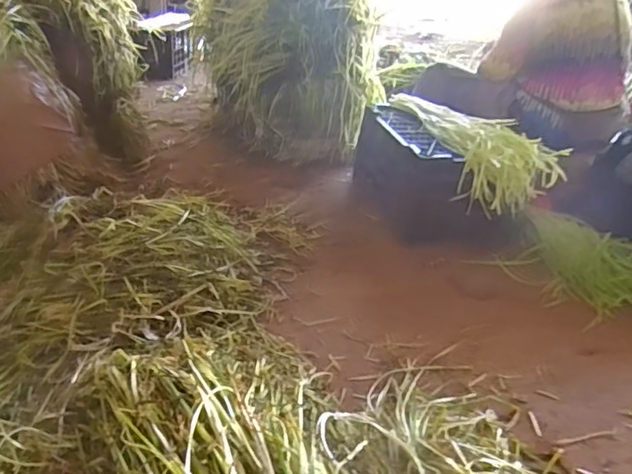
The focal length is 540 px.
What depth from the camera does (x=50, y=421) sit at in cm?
82.1

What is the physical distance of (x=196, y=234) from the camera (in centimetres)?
124.8

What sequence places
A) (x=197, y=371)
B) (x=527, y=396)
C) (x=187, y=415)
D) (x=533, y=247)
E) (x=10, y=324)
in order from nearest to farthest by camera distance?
1. (x=187, y=415)
2. (x=197, y=371)
3. (x=10, y=324)
4. (x=527, y=396)
5. (x=533, y=247)

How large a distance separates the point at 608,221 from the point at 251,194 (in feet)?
3.17

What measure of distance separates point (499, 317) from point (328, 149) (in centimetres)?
84.2

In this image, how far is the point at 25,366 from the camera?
957mm

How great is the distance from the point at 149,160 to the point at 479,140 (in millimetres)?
1042

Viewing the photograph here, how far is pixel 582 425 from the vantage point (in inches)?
42.88

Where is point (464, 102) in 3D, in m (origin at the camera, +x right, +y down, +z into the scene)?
(0.445, -0.422, 1.803)

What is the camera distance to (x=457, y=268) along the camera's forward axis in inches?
56.70

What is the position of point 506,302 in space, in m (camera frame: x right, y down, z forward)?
(0.427, 0.153, 1.358)

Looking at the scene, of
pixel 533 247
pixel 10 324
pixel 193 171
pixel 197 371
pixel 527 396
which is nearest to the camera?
pixel 197 371

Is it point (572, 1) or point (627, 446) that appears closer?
point (627, 446)

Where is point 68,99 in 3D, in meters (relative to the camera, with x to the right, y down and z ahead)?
(-0.713, -0.396, 1.459)

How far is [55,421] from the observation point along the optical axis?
825 millimetres

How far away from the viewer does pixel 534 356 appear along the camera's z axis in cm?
123.0

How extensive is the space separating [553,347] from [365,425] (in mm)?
498

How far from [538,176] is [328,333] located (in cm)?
66.0

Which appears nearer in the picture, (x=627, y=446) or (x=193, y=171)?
(x=627, y=446)

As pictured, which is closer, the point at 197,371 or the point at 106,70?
the point at 197,371

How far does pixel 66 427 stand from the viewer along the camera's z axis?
0.82m

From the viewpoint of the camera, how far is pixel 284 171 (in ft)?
6.13

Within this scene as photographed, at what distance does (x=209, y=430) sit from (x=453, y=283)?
2.663ft
